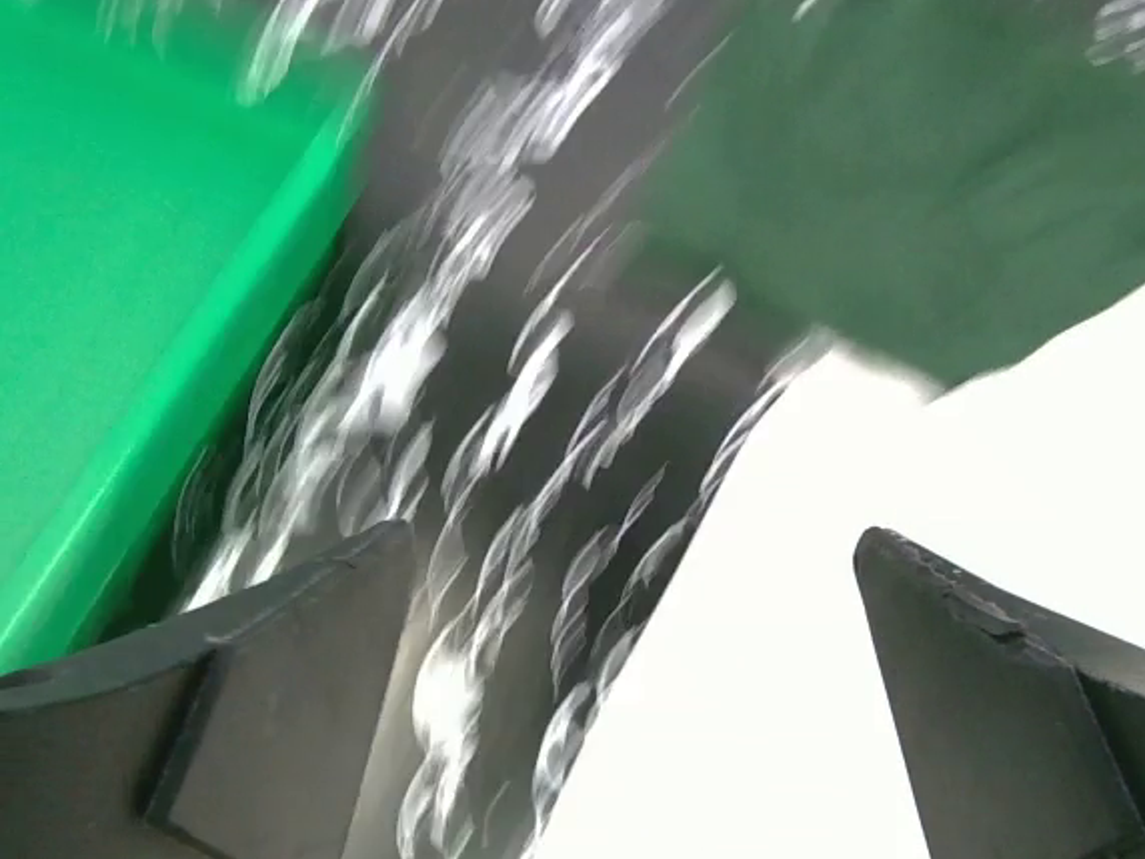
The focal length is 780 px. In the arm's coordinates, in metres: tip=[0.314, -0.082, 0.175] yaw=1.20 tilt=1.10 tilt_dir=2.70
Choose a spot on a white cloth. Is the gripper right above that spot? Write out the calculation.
White cloth: pixel (735, 795)
Spot straight below the gripper: (580, 596)
Gap right in the image: about 0.058 m
Gap up in the image: about -0.073 m
Image right, in the arm's axes = (cos(yaw), sin(yaw)) = (cos(1.20), sin(1.20)) = (0.362, 0.932)
Image up, in the arm's axes = (-sin(yaw), cos(yaw)) = (-0.932, 0.362)
Move = gap right * image right + gap up * image up = 0.058 * (0.362, 0.932) + (-0.073) * (-0.932, 0.362) = (0.089, 0.028) m
Goal = tip + move = (0.314, -0.082) + (0.089, 0.028) = (0.403, -0.054) m
Length of the move = sqrt(0.089^2 + 0.028^2) = 0.093 m
Lined up (within 0.02 m)? 0.093 >= 0.02, so no
